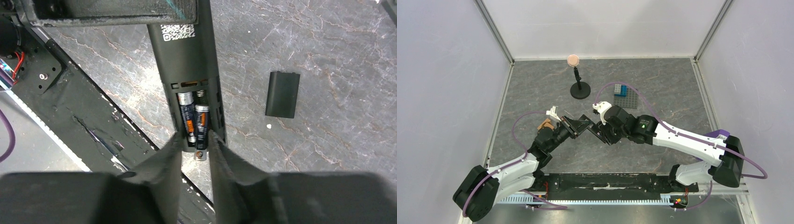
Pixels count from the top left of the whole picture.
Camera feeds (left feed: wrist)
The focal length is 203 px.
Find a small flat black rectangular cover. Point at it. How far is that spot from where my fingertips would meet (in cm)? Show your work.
Where the fingertips would meet: pixel (195, 136), depth ≈ 14.9 cm
Small flat black rectangular cover: pixel (282, 95), depth ≈ 27.9 cm
Forward = object depth - fingertip depth = 27.9 - 14.9 = 13.0 cm
Right of the fingertips ≈ 11.9 cm
Down from the fingertips ≈ -4.1 cm
Straight-line distance = √(forward² + right² + down²) = √(13.0² + 11.9² + (-4.1)²) = 18.1 cm
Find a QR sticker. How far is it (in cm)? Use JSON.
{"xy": [177, 31], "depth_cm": 11.6}
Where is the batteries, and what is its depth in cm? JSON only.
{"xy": [201, 126], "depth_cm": 14.6}
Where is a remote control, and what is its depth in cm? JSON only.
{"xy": [185, 61], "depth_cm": 12.3}
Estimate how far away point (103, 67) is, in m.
0.315
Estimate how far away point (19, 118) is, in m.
0.351
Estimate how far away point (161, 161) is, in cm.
8.9
